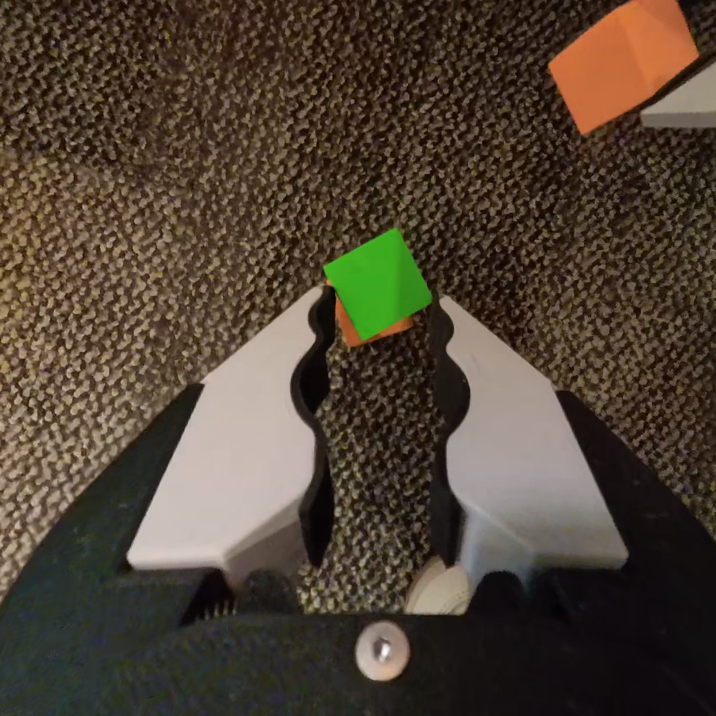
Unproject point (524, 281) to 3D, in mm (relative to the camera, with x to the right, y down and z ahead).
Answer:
(101, -46, 263)

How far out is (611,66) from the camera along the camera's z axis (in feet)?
0.39

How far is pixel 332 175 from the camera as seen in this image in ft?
0.87

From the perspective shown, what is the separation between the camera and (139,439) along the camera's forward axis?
0.276 feet

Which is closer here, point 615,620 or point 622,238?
point 615,620

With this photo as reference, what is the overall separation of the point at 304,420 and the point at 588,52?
13.0 centimetres

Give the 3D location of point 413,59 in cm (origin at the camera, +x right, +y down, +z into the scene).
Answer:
(3.5, -18.1, 26.6)

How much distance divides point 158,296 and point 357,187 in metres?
0.13

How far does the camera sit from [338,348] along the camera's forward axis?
0.868 ft

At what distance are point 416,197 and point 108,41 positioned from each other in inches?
7.89

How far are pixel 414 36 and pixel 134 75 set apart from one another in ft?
0.55

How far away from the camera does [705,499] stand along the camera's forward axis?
25.9 cm

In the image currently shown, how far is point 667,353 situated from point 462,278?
13.2cm

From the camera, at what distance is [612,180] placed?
262 mm

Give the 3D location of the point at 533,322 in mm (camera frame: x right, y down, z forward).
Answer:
(106, -22, 263)

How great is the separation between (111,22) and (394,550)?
34.8 centimetres

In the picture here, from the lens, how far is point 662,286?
26.1 cm

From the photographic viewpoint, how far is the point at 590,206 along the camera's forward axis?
263 millimetres

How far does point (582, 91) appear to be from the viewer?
0.425 feet
